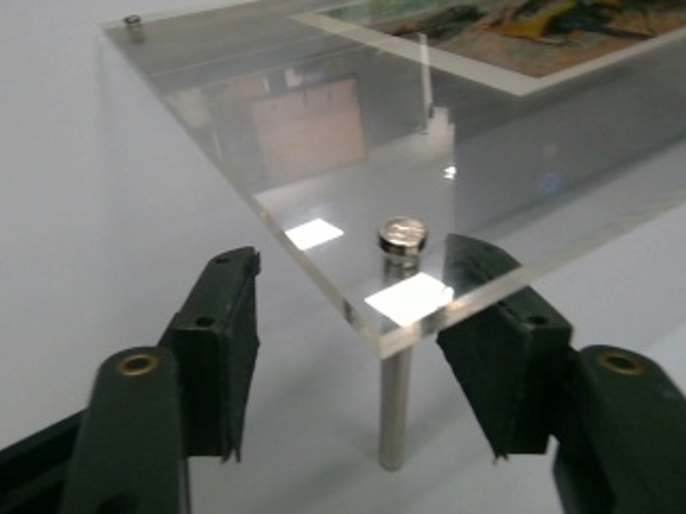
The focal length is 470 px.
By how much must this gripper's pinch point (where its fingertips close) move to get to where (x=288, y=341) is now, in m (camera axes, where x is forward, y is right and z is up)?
(0.023, -0.016, -0.018)

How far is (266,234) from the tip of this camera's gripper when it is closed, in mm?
56

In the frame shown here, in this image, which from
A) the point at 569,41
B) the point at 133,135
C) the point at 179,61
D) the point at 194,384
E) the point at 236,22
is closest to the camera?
the point at 194,384

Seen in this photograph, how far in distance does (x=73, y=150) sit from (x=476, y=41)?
16.0 cm

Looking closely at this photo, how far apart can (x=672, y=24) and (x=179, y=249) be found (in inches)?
7.28

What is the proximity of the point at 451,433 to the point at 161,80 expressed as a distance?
0.613 feet

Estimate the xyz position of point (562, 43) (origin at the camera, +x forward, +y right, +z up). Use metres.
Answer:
(0.160, 0.072, 0.071)

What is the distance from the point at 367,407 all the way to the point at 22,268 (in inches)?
4.66

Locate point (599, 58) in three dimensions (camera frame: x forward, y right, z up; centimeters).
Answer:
(14.9, 7.8, 6.1)

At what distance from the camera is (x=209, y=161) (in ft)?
0.591

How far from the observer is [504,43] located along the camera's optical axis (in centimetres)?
16.4

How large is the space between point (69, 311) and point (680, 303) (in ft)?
0.636

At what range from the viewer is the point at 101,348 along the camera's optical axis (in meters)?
0.129

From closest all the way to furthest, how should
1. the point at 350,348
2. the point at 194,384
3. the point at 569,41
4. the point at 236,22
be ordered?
the point at 194,384 < the point at 350,348 < the point at 569,41 < the point at 236,22

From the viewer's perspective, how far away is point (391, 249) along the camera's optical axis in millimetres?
67

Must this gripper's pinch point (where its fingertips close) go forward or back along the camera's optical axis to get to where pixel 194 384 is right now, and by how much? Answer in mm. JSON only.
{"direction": "back", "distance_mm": 44}

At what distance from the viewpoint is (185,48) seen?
0.226 m

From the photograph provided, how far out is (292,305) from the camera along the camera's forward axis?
0.475 feet

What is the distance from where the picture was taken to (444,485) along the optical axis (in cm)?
11.8

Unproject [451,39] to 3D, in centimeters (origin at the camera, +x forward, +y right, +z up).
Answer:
(17.6, 4.0, 8.1)

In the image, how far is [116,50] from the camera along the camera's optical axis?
0.735 feet

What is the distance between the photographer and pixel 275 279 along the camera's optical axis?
0.492 ft

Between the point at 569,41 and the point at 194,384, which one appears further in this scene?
the point at 569,41

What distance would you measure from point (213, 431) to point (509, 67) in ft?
0.444

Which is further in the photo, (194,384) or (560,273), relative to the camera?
(560,273)

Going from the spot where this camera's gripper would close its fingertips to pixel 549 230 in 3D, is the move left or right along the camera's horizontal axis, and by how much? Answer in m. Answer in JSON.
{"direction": "right", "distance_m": 0.071}

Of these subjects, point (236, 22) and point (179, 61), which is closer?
point (179, 61)
